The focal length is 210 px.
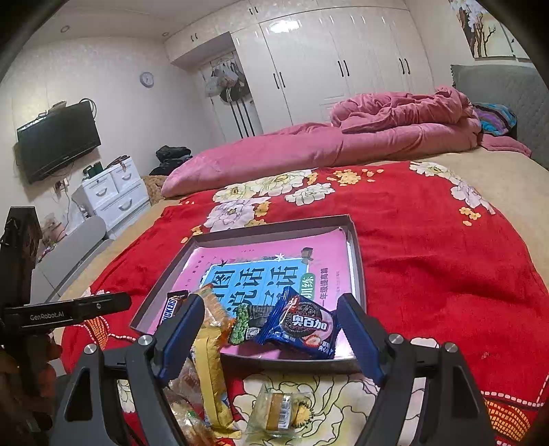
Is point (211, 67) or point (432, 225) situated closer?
point (432, 225)

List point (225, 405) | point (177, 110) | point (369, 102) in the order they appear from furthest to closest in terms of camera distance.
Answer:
1. point (177, 110)
2. point (369, 102)
3. point (225, 405)

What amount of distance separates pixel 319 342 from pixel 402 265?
0.144 m

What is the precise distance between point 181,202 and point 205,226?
311mm

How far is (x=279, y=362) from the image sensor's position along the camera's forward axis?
162 mm

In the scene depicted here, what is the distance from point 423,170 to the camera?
0.381 metres

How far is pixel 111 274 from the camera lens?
431 mm

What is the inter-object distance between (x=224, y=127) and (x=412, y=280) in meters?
3.629

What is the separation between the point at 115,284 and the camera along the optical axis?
1.276ft

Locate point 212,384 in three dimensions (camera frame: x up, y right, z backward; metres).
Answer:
(-0.126, -0.052, -0.146)

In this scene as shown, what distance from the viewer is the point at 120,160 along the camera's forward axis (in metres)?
1.293

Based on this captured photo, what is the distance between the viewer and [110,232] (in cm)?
120.2

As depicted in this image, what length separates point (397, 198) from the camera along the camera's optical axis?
335mm

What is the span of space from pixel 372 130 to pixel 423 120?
0.283 meters

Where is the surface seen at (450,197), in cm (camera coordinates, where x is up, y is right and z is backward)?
(8.2, 34.1, -29.1)

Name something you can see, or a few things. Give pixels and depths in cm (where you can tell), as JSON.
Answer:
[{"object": "green-and-black packet", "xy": [247, 324], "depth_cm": 21.0}, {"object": "yellow packet", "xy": [211, 371], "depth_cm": 15.3}, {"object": "clear-wrapped cake", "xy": [278, 410]}, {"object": "shallow grey box", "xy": [268, 226], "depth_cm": 36.2}, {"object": "blue cookie packet", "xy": [302, 324], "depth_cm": 18.1}]

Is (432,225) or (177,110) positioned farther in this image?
(177,110)

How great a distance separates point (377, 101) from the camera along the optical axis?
2.279ft
